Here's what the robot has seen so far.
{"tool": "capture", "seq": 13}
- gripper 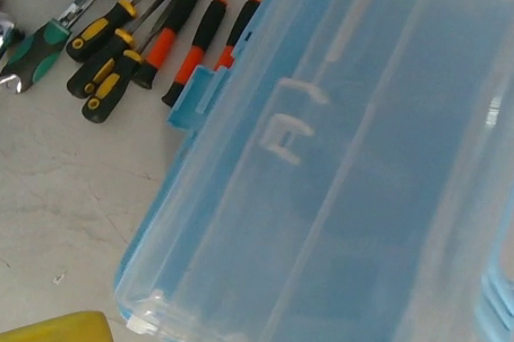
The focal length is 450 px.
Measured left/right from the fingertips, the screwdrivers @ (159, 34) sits 5.2 inches to the left.
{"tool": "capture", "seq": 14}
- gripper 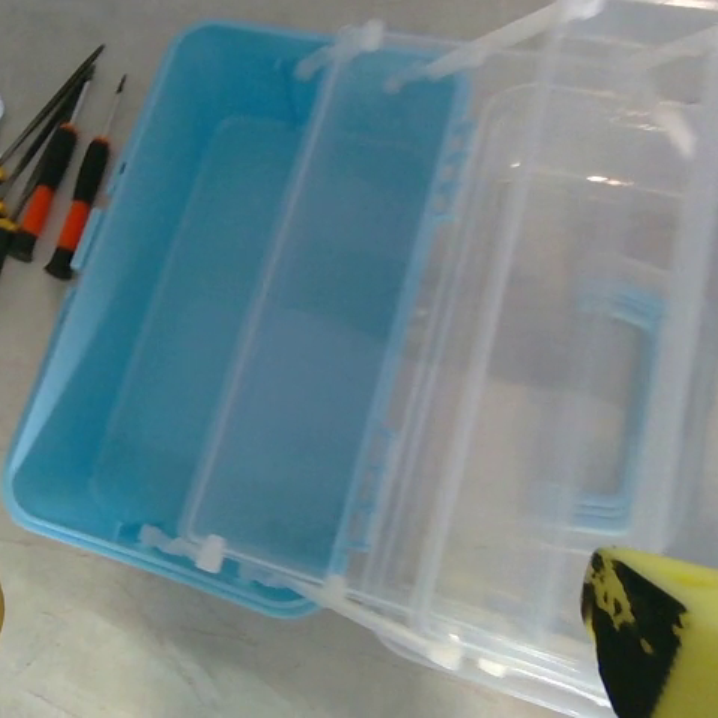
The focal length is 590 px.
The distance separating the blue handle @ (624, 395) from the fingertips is 10.6 inches.
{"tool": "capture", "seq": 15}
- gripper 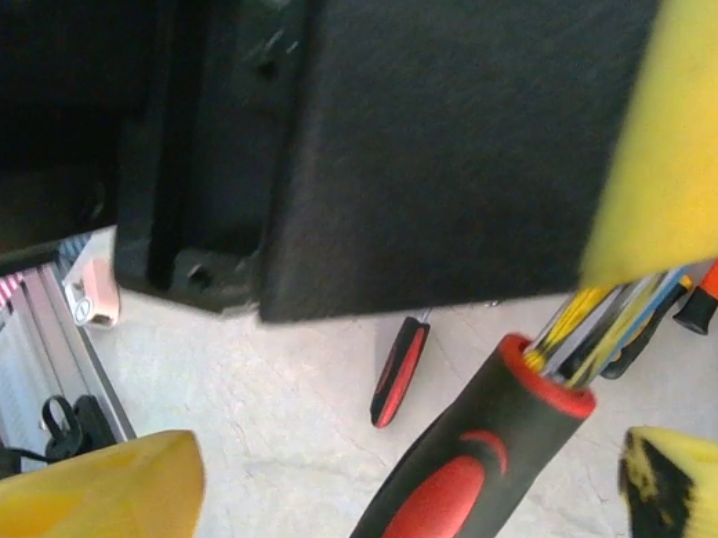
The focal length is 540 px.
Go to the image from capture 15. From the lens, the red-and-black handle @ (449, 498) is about 3.3 inches away.
